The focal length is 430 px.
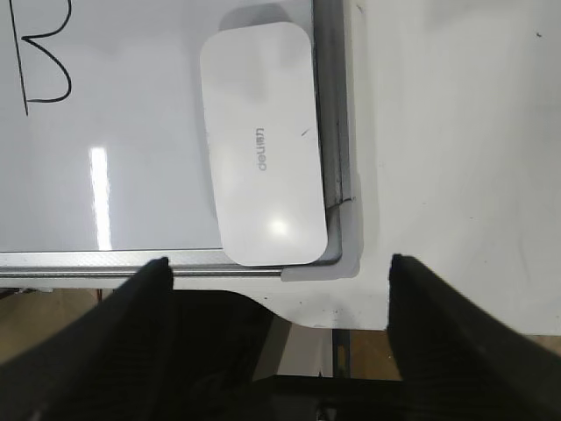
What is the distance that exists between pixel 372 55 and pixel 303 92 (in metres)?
0.062

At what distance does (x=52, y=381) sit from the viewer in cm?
6.6

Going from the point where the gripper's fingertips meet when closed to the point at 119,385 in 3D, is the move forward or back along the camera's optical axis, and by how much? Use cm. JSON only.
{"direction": "back", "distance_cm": 3.6}

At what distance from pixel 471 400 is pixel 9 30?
34.0 centimetres

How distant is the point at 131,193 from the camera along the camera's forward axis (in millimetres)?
297

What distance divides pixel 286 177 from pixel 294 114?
0.035 metres

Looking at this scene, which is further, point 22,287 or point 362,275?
point 22,287

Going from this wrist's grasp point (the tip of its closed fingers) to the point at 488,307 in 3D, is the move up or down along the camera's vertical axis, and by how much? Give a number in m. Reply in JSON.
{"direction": "down", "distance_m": 0.048}

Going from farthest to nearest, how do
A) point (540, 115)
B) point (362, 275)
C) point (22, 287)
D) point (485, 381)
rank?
point (22, 287) → point (362, 275) → point (540, 115) → point (485, 381)

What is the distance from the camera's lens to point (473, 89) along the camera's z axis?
26.0 centimetres

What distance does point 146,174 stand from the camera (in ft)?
0.959

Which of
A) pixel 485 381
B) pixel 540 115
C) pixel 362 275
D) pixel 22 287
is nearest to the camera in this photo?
pixel 485 381

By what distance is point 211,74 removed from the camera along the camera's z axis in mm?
244

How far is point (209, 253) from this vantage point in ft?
0.956

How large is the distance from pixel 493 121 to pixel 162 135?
0.208m

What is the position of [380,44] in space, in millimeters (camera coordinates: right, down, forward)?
(60, -92, 264)

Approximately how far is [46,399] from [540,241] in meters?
0.284

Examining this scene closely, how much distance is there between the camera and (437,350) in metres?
0.088

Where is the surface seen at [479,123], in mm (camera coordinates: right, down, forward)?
(119, -43, 263)

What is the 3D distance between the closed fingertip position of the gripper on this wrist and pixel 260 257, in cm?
13.8

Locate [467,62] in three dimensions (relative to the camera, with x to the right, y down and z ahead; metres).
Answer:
(0.110, -0.078, 0.258)

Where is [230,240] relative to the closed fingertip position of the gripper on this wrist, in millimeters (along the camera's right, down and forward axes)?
(-30, 2, 136)

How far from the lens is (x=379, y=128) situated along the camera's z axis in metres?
0.274

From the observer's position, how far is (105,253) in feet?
1.007

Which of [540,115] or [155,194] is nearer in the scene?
[540,115]

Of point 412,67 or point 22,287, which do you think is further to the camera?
point 22,287

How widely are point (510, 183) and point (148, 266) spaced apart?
0.235 metres
